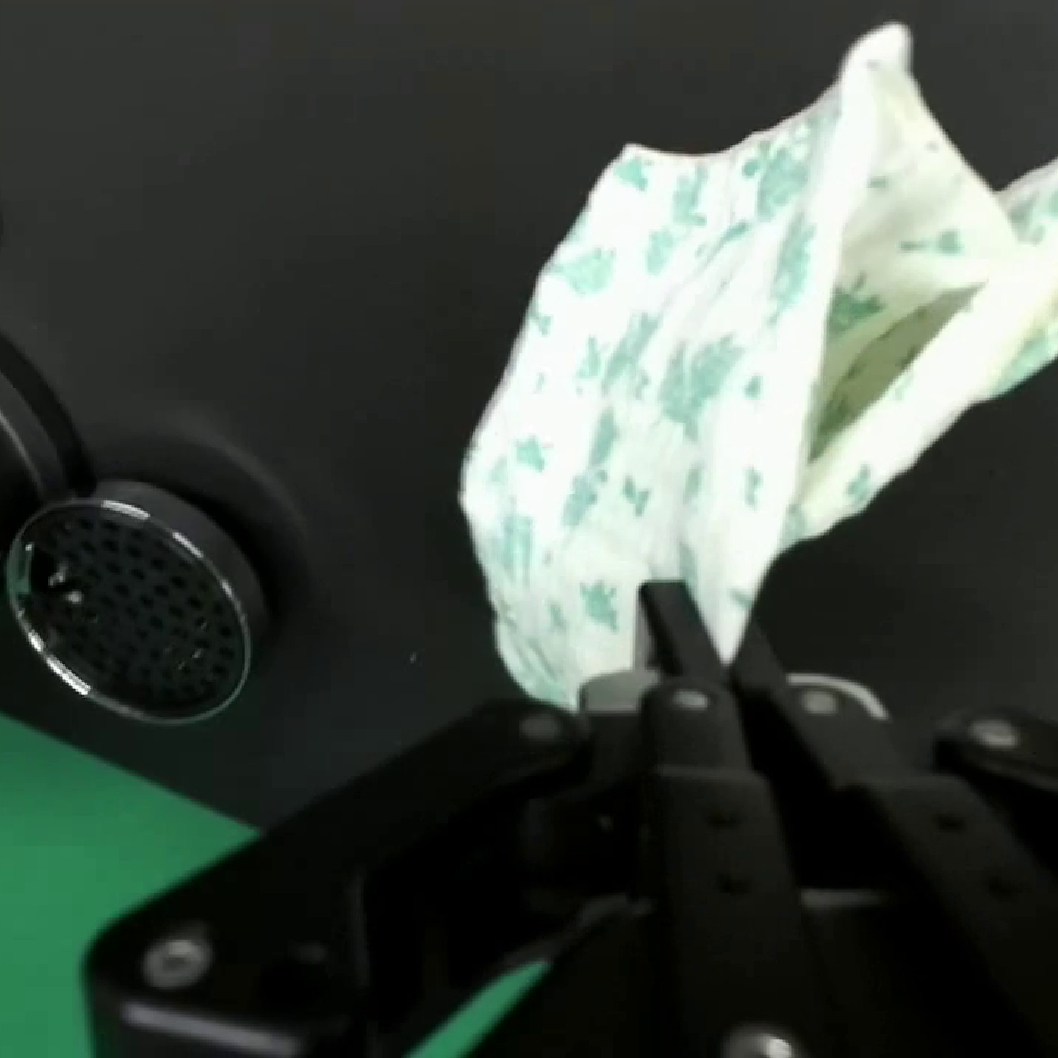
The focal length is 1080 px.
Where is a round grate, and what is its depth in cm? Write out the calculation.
Pixel: (132, 589)
Edge pixels: (47, 510), (234, 697)
Apparent size = √((234 - 47)² + (697 - 510)²) = 264 px
Real size ≈ 8.7 cm
Distance from the camera = focal length · real size / apparent size = 1080 · 8.7 / 264 = 35.6 cm
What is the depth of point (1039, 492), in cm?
29.3
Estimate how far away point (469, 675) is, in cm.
37.9
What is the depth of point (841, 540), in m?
0.316
